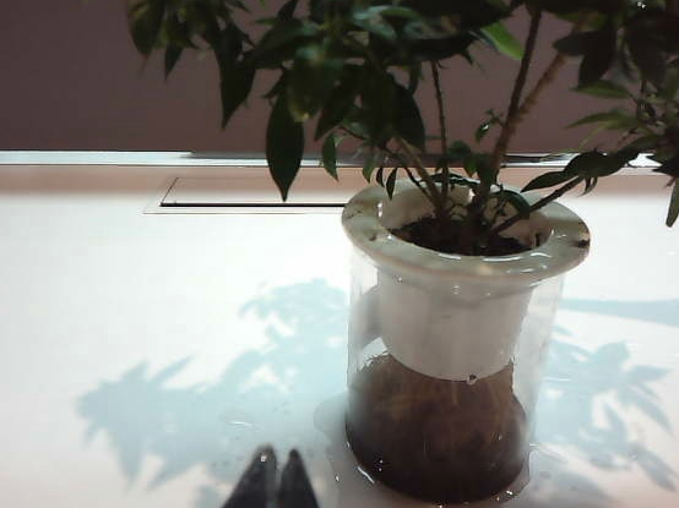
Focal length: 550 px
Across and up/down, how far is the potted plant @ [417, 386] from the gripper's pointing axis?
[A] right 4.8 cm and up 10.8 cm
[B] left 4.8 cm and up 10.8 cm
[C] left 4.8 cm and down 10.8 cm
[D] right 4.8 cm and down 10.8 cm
D
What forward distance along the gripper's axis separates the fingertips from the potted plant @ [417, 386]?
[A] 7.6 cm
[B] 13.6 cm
B
